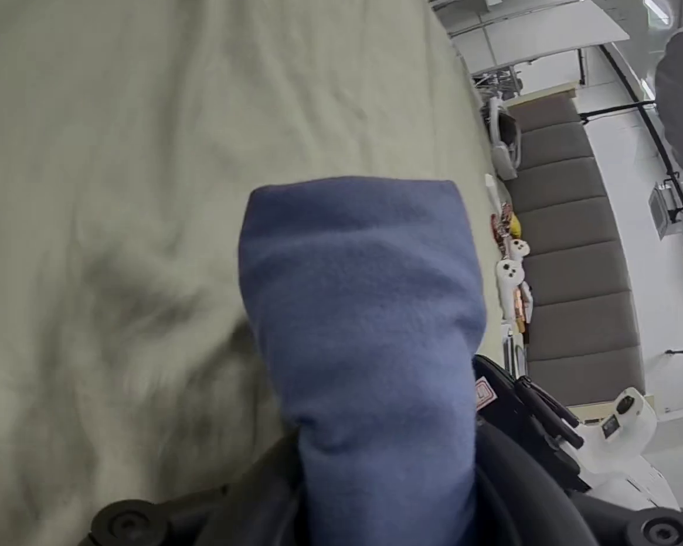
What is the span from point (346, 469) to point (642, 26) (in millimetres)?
8574

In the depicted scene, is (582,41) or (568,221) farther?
(582,41)

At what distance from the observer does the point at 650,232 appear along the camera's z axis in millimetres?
4698

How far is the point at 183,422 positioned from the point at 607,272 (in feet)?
3.436

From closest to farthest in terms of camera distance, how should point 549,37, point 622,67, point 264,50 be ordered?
point 264,50 → point 549,37 → point 622,67

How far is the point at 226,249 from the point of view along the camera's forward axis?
14.3cm

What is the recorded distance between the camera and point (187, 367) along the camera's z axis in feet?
0.385

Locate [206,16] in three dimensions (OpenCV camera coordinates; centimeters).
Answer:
(-7.8, -13.2, 13.4)

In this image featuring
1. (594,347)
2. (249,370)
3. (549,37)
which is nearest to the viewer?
(249,370)

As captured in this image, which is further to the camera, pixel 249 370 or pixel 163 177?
pixel 249 370

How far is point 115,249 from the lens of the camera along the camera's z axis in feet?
0.333

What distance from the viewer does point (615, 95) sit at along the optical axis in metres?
5.188

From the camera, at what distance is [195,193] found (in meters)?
0.132

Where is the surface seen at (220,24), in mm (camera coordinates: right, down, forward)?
(-73, -132, 143)

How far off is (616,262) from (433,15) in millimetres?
892

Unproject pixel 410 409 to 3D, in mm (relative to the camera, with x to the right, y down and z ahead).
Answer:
(14, 30, 67)

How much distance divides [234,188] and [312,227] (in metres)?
0.084

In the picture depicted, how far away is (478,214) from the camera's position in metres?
0.605

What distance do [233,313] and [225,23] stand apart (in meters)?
0.155

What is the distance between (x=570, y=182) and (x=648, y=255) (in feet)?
21.478

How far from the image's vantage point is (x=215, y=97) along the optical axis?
0.465ft

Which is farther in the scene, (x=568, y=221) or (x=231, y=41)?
(x=568, y=221)

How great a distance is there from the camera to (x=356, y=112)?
25.8 centimetres
